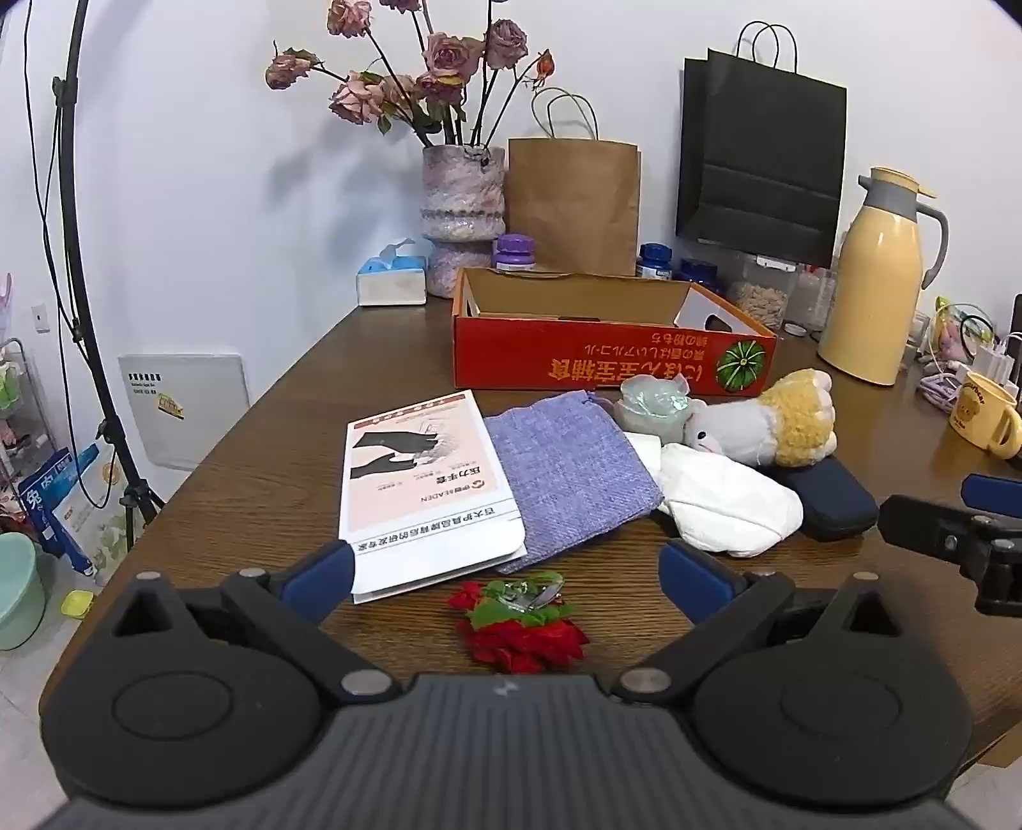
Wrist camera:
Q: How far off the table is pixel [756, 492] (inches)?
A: 0.9
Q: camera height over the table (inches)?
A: 7.6
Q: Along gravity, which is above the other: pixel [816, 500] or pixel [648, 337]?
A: pixel [648, 337]
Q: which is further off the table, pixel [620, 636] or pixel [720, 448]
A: pixel [720, 448]
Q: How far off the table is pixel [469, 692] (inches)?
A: 5.3
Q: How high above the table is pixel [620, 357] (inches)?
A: 1.5
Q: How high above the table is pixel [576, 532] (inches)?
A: 1.1
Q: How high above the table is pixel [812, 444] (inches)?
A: 2.1
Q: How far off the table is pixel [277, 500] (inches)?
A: 0.0
